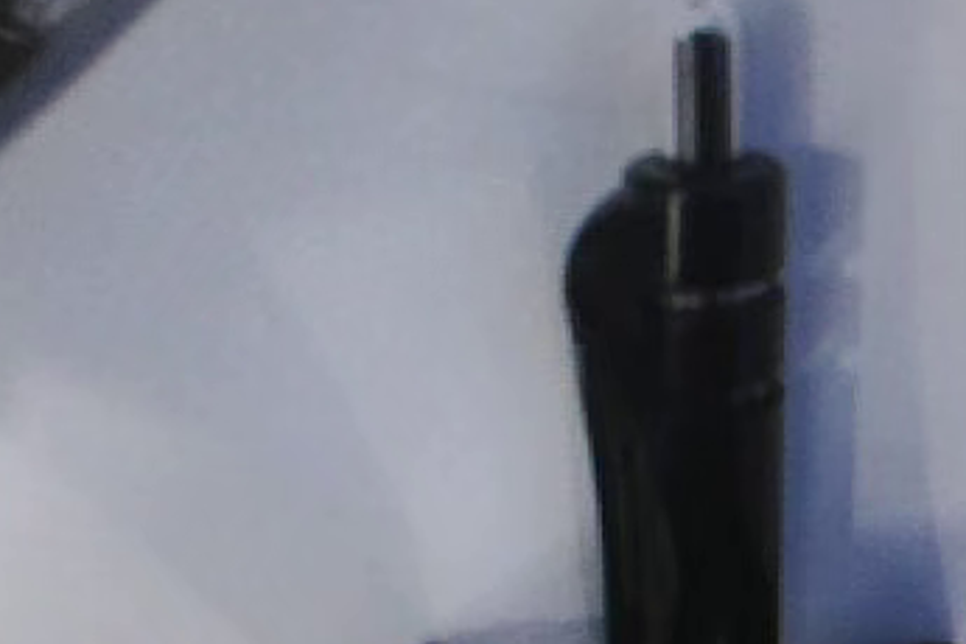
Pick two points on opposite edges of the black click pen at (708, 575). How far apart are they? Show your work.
Physical span ≈ 1.4 cm
Edge pixels: (602, 574), (778, 576)
Apparent span = √((778 − 602)² + (576 − 574)²) = 176 px
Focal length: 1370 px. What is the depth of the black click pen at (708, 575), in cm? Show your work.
Depth = focal length × physical span / apparent span = 1370 × 1.4 / 176 = 10.9 cm
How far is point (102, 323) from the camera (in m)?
0.11
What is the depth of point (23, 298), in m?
0.11
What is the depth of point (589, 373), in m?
0.10
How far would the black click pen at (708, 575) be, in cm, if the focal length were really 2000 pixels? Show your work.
Depth = focal length × physical span / apparent span = 2000 × 1.4 / 176 = 15.9 cm
